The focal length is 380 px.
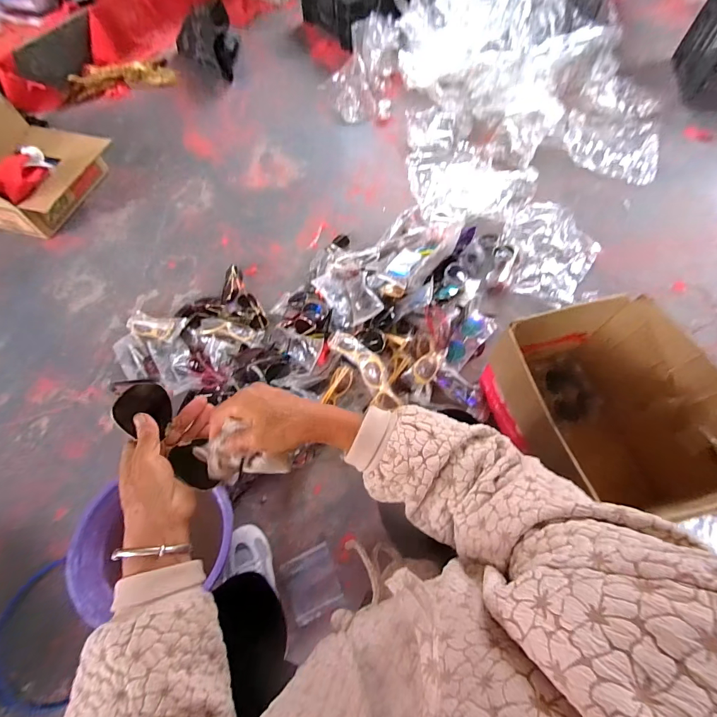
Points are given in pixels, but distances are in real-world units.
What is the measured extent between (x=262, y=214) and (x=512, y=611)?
1.299m

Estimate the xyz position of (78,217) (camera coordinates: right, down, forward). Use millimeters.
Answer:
(-946, -476, 1268)

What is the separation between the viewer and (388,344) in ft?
3.126

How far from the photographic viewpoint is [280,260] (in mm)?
1151

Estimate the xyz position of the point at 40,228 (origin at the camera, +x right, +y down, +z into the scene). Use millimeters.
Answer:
(-1020, -415, 1203)

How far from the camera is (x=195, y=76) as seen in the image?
166.2 cm

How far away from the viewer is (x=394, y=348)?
0.951 meters

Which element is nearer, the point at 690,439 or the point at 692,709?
the point at 692,709

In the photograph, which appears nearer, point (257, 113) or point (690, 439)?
point (690, 439)

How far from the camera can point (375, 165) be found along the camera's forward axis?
132.2 cm

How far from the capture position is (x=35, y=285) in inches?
43.45

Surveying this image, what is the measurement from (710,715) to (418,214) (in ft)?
3.878

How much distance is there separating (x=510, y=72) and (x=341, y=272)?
1.050m

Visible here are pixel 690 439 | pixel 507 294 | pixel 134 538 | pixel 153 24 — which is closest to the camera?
pixel 134 538

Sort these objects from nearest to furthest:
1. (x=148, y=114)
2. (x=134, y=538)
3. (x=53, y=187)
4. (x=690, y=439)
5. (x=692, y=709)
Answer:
1. (x=692, y=709)
2. (x=134, y=538)
3. (x=690, y=439)
4. (x=53, y=187)
5. (x=148, y=114)

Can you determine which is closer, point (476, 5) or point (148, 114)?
point (476, 5)

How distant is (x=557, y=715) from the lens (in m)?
0.151

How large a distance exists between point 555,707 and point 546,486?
17.1 centimetres

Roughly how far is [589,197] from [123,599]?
60.30 inches

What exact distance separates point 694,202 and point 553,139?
18.80 inches

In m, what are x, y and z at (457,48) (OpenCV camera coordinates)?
(0.377, -1.183, 1.432)

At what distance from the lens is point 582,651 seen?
0.488 ft

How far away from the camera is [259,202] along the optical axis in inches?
50.54
